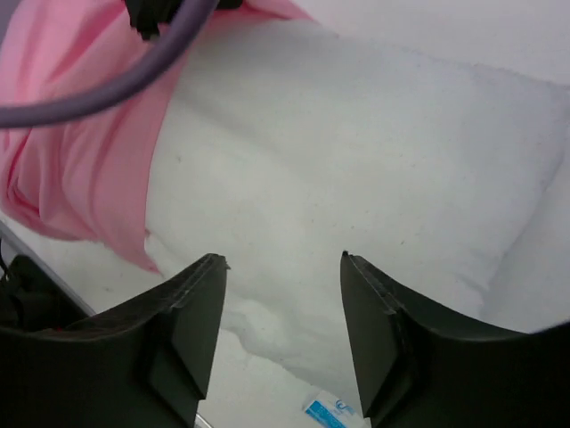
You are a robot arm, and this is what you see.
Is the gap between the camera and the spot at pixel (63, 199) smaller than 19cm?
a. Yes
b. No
b

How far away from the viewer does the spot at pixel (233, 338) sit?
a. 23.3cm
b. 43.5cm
b

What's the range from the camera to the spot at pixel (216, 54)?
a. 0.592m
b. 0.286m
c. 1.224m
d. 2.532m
b

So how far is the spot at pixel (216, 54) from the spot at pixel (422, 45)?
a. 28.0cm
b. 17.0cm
a

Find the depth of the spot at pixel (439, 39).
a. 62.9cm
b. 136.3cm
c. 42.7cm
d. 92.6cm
c

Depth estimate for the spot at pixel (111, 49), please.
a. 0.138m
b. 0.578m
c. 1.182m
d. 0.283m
d

